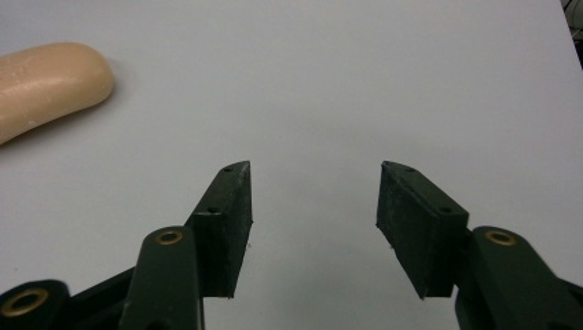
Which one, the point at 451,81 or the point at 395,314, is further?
the point at 451,81

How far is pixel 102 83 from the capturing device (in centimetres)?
17.4

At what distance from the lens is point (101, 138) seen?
169mm

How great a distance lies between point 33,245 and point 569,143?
0.957ft

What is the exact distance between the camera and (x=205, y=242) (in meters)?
0.07

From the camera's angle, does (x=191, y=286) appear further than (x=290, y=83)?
No

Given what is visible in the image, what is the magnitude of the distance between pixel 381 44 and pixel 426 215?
0.19 metres

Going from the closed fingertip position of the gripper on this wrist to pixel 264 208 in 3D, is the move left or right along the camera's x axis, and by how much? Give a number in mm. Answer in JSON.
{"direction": "left", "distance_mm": 22}

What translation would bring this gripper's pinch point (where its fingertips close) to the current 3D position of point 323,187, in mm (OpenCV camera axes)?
(8, 5, 43)

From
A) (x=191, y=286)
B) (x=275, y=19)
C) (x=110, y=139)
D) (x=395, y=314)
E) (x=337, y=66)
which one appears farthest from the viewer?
(x=275, y=19)

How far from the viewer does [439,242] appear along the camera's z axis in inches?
2.72

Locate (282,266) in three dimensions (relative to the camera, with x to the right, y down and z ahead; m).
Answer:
(-0.004, 0.045, 0.132)

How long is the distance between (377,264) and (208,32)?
204 millimetres

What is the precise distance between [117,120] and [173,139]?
39mm

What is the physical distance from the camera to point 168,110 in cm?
18.2

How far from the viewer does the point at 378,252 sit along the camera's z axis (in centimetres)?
13.7

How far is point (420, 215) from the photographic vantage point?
7.4 cm

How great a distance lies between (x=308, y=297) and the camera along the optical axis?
0.12 metres

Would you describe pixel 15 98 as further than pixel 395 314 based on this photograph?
Yes

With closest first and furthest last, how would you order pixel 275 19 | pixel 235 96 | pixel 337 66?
pixel 235 96
pixel 337 66
pixel 275 19

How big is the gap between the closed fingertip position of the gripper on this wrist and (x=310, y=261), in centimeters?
4.2

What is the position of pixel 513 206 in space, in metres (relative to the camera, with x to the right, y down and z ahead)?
(0.115, 0.022, 0.153)

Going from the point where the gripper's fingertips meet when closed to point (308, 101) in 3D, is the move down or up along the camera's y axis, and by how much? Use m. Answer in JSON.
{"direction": "up", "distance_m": 0.047}

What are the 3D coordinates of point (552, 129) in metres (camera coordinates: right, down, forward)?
(0.163, -0.022, 0.185)

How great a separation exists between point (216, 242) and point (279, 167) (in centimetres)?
9.3

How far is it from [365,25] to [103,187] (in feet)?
0.72

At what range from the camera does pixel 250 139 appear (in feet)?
0.56
